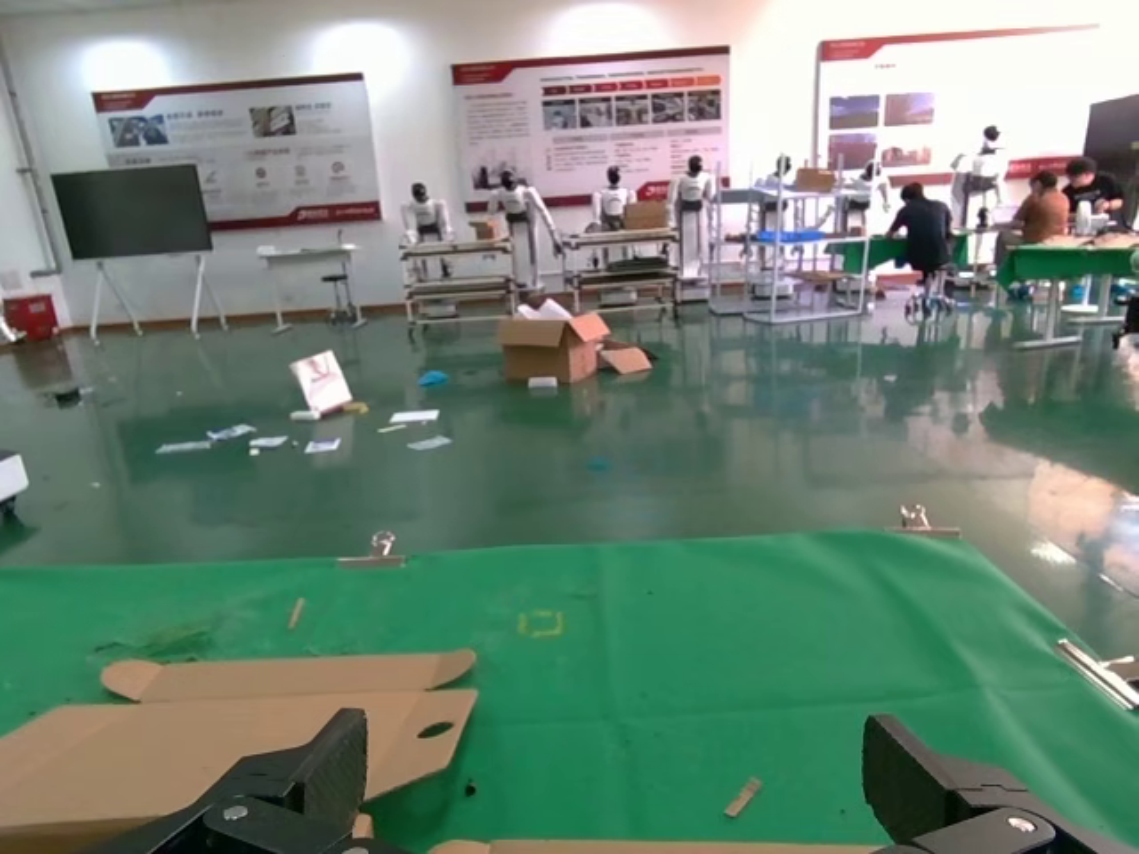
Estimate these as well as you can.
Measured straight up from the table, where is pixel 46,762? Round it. ~0.03 m.
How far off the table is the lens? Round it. ~0.35 m.
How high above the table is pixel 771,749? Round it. ~0.00 m.
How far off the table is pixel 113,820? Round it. ~0.04 m.
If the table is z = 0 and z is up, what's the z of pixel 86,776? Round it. ~0.03 m.
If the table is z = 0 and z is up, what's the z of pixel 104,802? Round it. ~0.04 m.
